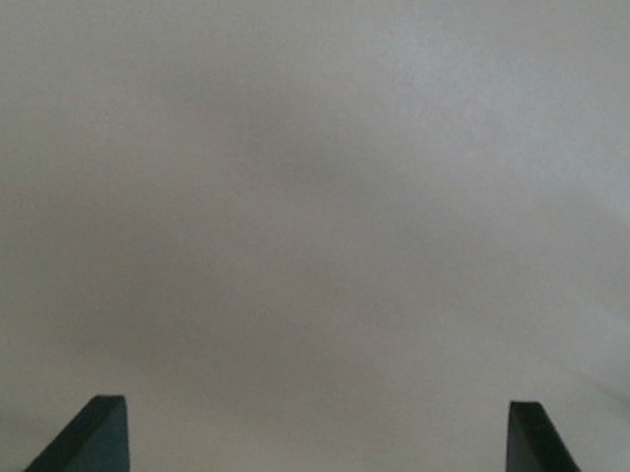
Tell me if the surface at column 403, row 364 is nearer to the camera than 200cm.

Yes.

Let me know the depth of the surface at column 542, row 37. I need it in centimeters. Leave out the unit.

61.3

Which has the lower depth value, the surface at column 230, row 314 or the surface at column 155, row 34?

surface at column 155, row 34

how far away is the surface at column 83, row 309 from the camera in this shot
I need it in centimeters. Leave out the unit.

63.5

The surface at column 83, row 309 from the surface at column 155, row 34, distance? I need it in centimeters. Leave out the unit.

27.3

